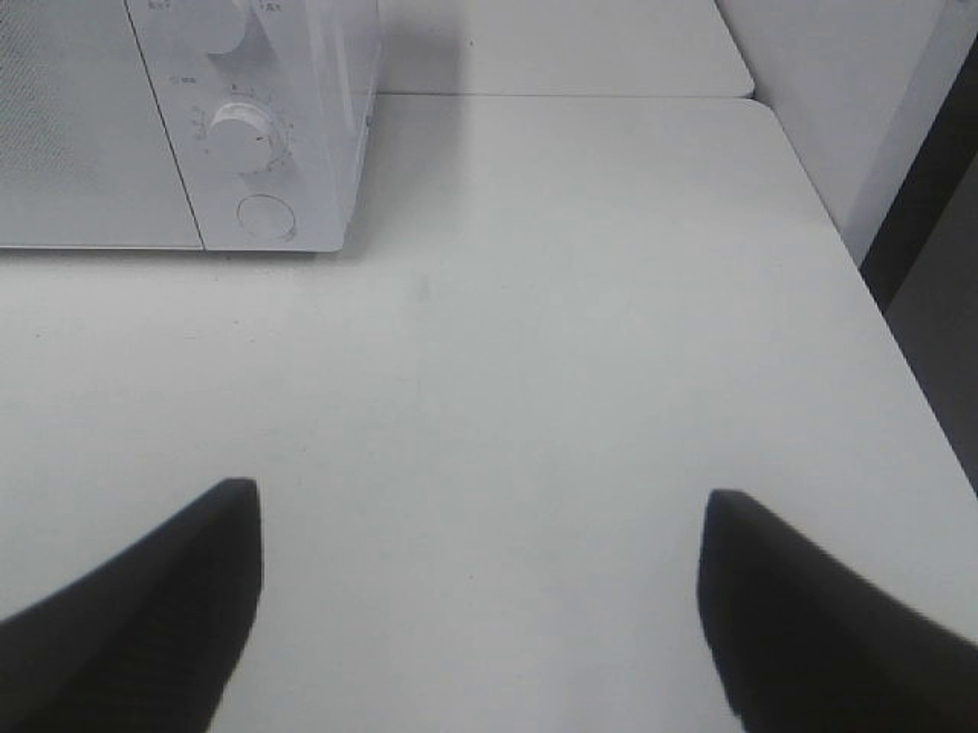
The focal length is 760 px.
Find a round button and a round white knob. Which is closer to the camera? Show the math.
Round button: at (266, 217), depth: about 48.8 cm
Round white knob: at (246, 141), depth: about 43.1 cm
Compare the depths: 43.1 < 48.8
Closer to the camera: round white knob
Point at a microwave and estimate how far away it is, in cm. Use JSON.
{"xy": [168, 122], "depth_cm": 44.0}
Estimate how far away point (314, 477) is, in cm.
40.7
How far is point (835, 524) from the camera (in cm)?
39.0
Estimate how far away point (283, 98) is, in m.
0.43
